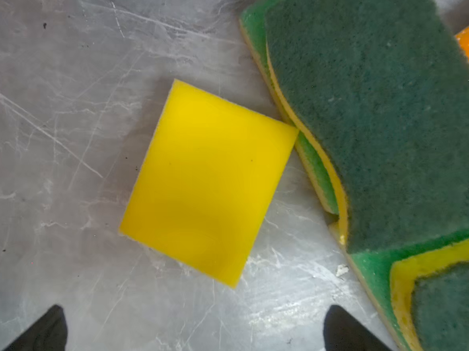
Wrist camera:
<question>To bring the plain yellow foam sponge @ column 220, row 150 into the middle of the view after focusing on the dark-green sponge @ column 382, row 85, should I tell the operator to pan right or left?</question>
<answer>left</answer>
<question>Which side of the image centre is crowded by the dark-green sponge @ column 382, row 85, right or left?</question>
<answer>right</answer>
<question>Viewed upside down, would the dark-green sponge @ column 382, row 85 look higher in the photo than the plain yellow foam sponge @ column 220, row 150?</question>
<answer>no</answer>
